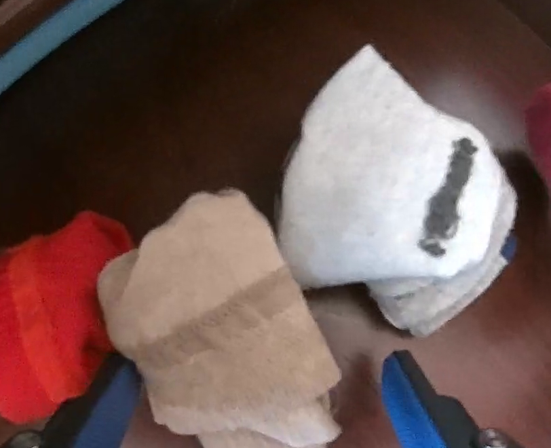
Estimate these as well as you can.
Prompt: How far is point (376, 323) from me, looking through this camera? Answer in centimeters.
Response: Estimated at 14.9 cm.

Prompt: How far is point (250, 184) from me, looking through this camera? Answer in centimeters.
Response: Estimated at 16.0 cm.

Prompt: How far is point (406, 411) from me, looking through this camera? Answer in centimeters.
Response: Estimated at 9.4 cm.

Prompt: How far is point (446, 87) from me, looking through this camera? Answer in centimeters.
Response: Estimated at 17.3 cm.

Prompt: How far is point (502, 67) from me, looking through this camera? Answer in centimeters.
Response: Estimated at 17.8 cm.

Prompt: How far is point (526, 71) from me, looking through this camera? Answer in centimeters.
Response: Estimated at 17.9 cm.

